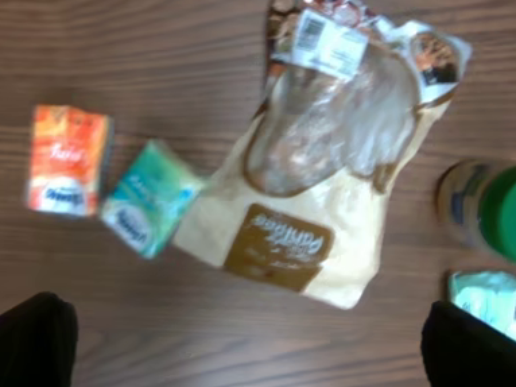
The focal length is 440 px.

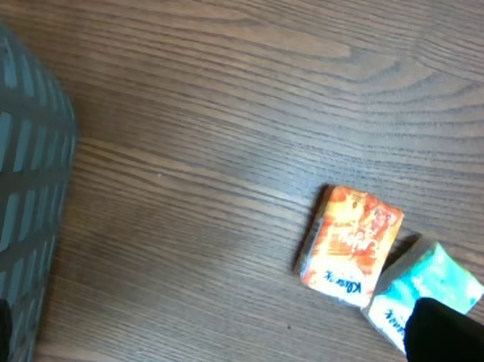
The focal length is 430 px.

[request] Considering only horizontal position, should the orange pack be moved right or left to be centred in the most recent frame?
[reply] left
